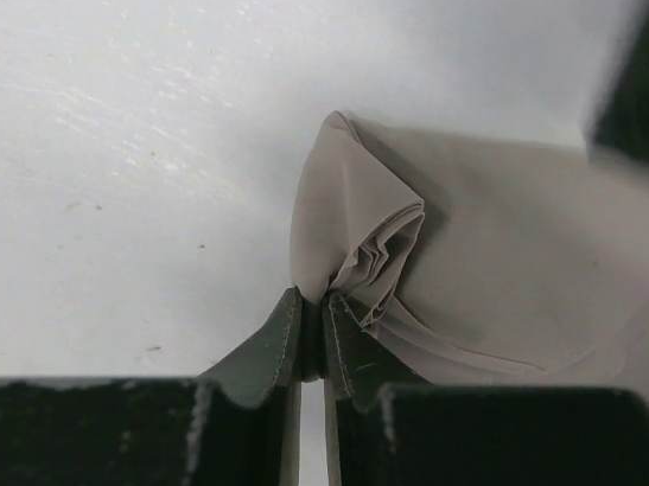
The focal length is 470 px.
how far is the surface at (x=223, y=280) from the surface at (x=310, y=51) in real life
approximately 76 millimeters
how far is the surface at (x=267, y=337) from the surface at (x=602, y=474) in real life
approximately 77 millimeters
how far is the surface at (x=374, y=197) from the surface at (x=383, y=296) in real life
approximately 33 millimeters
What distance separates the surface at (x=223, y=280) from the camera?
approximately 151 millimeters
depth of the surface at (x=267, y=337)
approximately 101 millimeters
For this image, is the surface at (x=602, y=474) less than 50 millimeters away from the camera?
yes
